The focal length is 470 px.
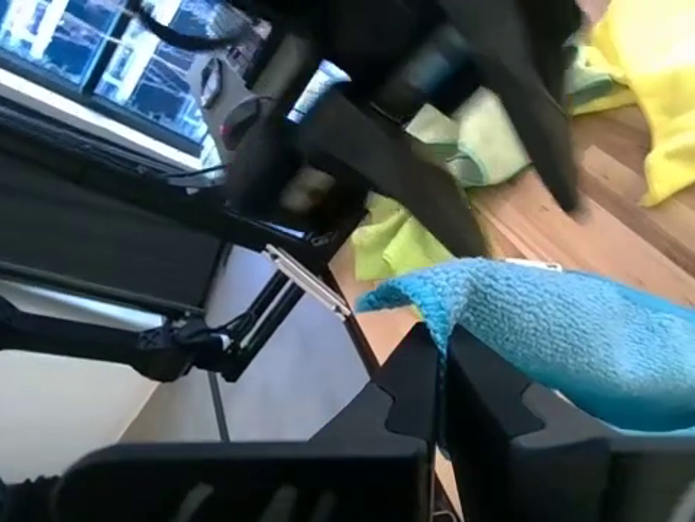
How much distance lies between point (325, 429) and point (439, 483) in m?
0.478

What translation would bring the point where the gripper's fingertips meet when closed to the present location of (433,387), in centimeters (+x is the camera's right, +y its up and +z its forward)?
(-0.9, -0.1, -3.4)

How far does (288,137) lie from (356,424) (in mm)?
139

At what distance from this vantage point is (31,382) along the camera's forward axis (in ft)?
9.091

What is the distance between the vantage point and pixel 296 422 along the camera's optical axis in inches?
77.05

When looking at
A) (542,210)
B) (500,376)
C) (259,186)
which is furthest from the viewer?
(542,210)

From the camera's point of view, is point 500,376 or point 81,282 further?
point 81,282

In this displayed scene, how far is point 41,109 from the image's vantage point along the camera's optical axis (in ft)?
9.783

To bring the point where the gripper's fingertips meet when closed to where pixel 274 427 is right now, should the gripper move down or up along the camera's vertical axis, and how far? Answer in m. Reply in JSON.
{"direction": "down", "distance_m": 0.691}

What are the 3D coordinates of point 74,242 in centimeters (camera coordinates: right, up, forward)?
(-139.0, 9.3, 256.3)

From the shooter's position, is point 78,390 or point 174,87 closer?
point 78,390

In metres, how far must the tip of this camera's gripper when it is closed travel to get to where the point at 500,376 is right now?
0.033

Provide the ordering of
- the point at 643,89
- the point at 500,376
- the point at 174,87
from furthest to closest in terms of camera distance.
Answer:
the point at 174,87
the point at 643,89
the point at 500,376

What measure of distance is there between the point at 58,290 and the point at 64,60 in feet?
4.806

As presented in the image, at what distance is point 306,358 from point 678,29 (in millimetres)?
1814

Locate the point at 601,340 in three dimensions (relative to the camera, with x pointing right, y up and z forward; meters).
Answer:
(0.066, -0.021, 0.116)

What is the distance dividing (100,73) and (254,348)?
305.5 cm

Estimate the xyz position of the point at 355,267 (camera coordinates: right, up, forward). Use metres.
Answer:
(0.013, -0.009, 0.689)

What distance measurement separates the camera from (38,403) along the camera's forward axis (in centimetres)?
284.2

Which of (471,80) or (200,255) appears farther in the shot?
(200,255)

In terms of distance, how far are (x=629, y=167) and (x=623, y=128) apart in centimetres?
4.7

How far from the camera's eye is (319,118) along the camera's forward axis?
0.565 ft

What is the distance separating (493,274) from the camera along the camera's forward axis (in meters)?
0.111

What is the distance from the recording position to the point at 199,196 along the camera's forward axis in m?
0.612

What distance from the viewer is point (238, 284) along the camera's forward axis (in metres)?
2.713

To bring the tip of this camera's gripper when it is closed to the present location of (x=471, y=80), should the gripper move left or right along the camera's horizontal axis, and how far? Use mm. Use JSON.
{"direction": "right", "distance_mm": 24}

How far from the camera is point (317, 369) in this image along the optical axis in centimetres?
195.9
